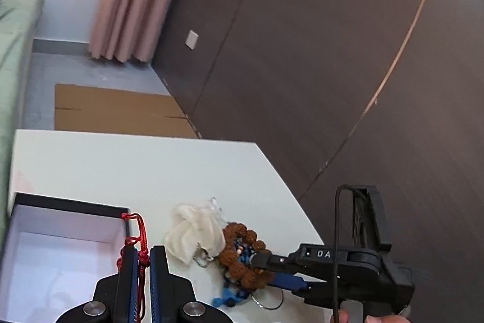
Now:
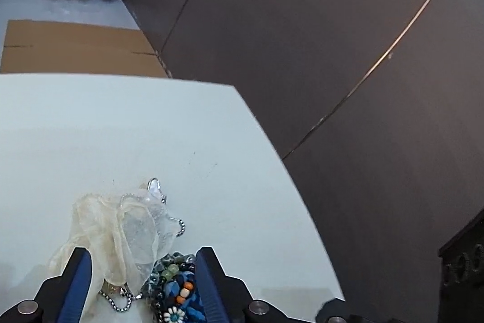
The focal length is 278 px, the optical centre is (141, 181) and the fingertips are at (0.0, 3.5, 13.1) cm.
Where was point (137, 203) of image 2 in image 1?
[208, 209]
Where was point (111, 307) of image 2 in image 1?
[197, 264]
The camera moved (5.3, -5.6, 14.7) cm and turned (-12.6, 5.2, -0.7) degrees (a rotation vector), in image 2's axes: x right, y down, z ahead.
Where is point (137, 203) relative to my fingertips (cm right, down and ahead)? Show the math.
Same point in image 1: (208, 209)
Lens distortion: small
Without the rotation = (208, 209) rotated by (12.6, -5.2, 0.7) degrees = (182, 148)
Shift in y = 148 − 203 = -55 px
Pixels from centre = 148 − 181 = -33 px
Depth = (focal length × move down − pixels from centre × move ahead) / shift = (278 × (-5.6) − (-33) × 14.7) / (-55) = (-1556.8 − (-485.1)) / (-55) = -1071.7 / (-55) = 19.5 cm
Right of the camera = (x − centre x) × depth / focal length = (137 − 141) × 19.5 / 278 = -0.3 cm
Down from the camera = (y − centre y) × depth / focal length = (203 − 181) × 19.5 / 278 = 1.5 cm
From the fingertips = (right, down, depth) − fingertips = (-0.3, 1.5, 19.5) − (0.0, 3.5, 13.1) = (-0.3, -2.0, 6.4) cm
Would the fingertips close on that exact spot? no
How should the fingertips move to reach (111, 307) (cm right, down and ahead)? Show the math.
Same point in image 1: (197, 264)
Lens distortion: significant, but it mostly cancels in the depth
Without the rotation = (197, 264) rotated by (12.6, -5.2, 0.7) degrees = (169, 200)
Shift in y = 200 − 307 = -107 px
Pixels from centre = 200 − 181 = 19 px
Depth = (focal length × move down − pixels from centre × move ahead) / shift = (278 × (-5.6) − 19 × 14.7) / (-107) = (-1556.8 − 279.3) / (-107) = -1836.1 / (-107) = 17.2 cm
Right of the camera ≈ -2.1 cm
Down from the camera ≈ 8.4 cm
From the fingertips = (right, down, depth) − fingertips = (-2.1, 8.4, 17.2) − (0.0, 3.5, 13.1) = (-2.1, 4.9, 4.1) cm
Would the fingertips close on that exact spot? no
